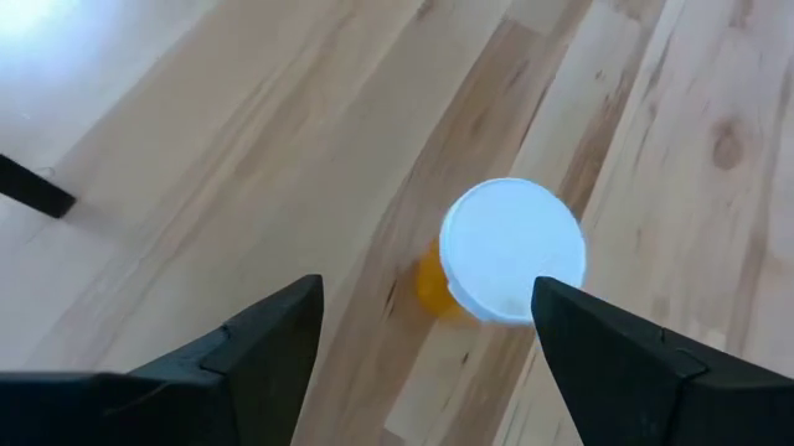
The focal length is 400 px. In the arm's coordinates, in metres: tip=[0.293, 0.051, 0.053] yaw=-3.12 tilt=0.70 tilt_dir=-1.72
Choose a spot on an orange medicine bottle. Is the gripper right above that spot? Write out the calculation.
Orange medicine bottle: at (511, 252)
Spot straight below the gripper: (400, 323)
Error right in the picture ≈ 0.022 m
Error up in the picture ≈ 0.013 m
Picture right, in the arm's axes = (cos(yaw), sin(yaw)) = (cos(-3.12), sin(-3.12)) = (-1.000, -0.022)
Picture up, in the arm's axes = (-sin(yaw), cos(yaw)) = (0.022, -1.000)
Move = error right × picture right + error up × picture up = 0.022 × (-1.000, -0.022) + 0.013 × (0.022, -1.000) = (-0.022, -0.013) m
Target = tip + move = (0.293, 0.051) + (-0.022, -0.013) = (0.271, 0.038) m
Length of the move = √((-0.022)² + (-0.013)²) = 0.026 m
Lined up (within 0.02 m)? 0.026 ≥ 0.02, so no
